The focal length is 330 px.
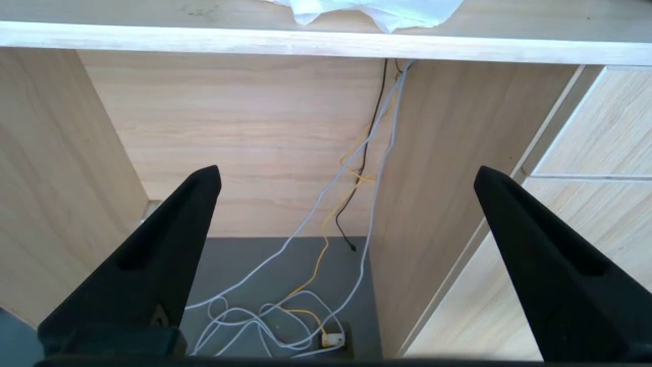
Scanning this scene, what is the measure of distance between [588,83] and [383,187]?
0.667 metres

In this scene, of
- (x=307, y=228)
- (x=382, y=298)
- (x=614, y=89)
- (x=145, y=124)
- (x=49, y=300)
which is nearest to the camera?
(x=614, y=89)

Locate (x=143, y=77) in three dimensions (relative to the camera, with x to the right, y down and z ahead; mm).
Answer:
(-403, -262, 764)

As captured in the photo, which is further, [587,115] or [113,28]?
[587,115]

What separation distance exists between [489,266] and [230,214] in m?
0.825

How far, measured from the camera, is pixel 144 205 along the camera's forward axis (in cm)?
100.8

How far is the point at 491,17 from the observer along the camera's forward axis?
0.288 meters

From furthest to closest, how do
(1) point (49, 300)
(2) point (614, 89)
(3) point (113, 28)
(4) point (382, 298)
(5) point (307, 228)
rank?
(5) point (307, 228) > (4) point (382, 298) > (1) point (49, 300) > (2) point (614, 89) > (3) point (113, 28)

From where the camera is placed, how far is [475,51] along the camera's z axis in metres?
0.277

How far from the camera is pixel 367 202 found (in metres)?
1.065

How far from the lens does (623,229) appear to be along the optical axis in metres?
0.500

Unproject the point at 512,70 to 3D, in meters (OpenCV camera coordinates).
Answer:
(0.220, -0.142, 0.385)

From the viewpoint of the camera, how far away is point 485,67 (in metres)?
0.441

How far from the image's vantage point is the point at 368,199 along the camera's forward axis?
3.453ft

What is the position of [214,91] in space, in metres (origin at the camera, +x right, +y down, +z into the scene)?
(-0.252, -0.241, 0.794)

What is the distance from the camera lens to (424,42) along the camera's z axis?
0.266 m

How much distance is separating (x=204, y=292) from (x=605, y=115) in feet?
3.476

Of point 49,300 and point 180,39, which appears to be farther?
point 49,300

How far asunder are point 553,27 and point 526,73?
0.278 ft

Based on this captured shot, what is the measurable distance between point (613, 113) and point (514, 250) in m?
0.323

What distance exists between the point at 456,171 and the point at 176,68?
0.629 metres

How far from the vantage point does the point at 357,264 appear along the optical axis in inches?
44.74

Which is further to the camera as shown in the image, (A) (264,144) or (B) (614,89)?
(A) (264,144)
